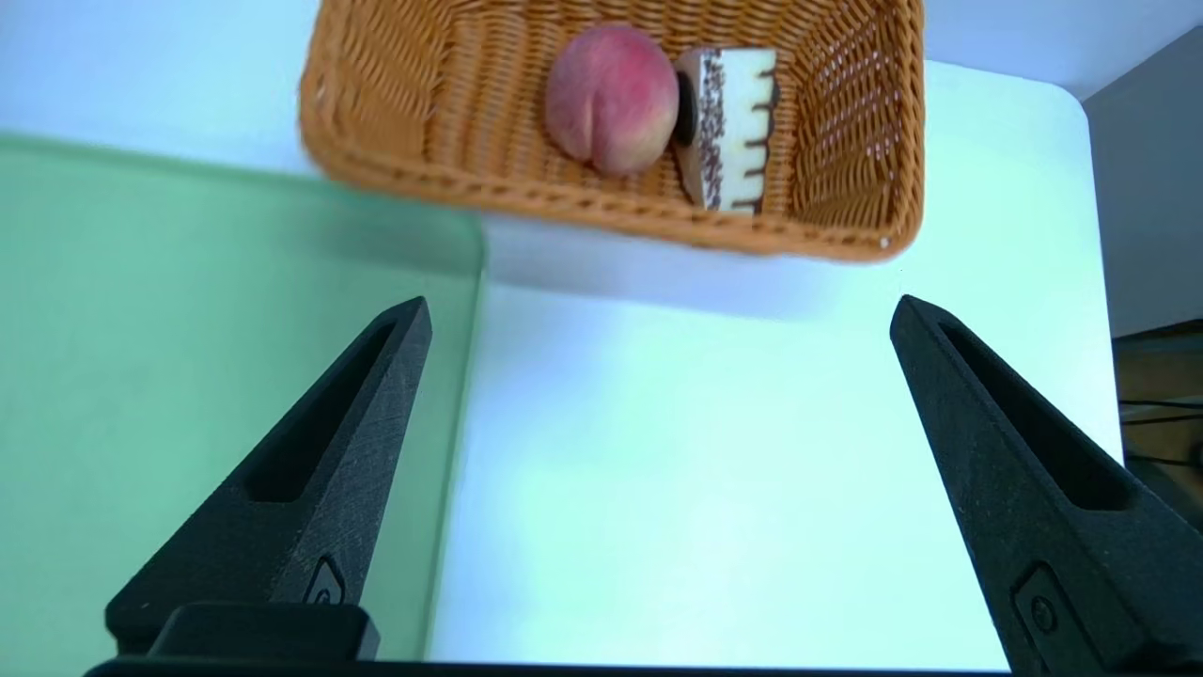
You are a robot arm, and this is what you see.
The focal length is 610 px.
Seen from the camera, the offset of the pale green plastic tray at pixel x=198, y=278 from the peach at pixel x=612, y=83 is 0.222 m to the left, 0.095 m down and 0.021 m forward.
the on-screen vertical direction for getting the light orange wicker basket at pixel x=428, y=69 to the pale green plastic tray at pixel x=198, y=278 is down
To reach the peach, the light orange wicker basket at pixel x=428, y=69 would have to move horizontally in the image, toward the right.
